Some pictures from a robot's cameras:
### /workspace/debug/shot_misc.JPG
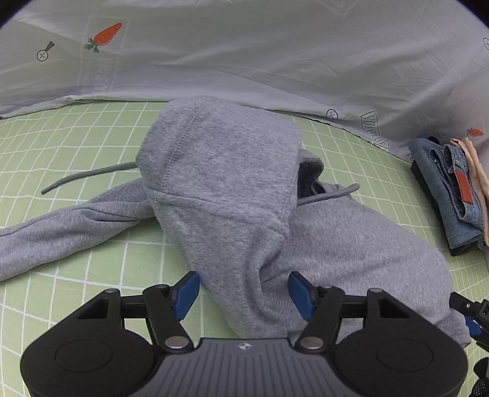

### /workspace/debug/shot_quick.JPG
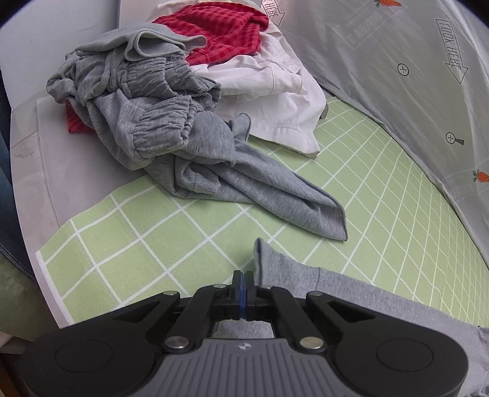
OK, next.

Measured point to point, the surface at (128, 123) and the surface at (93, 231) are 0.10 metres apart.
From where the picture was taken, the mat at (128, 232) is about 0.18 metres away.
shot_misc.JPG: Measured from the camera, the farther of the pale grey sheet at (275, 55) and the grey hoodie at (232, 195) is the pale grey sheet.
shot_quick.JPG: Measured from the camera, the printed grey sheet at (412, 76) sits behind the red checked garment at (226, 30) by 0.05 metres.
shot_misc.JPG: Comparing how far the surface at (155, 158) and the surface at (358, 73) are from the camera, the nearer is the surface at (155, 158).
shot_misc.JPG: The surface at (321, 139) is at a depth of 0.38 metres.
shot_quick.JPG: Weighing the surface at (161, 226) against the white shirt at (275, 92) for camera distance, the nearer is the surface at (161, 226).
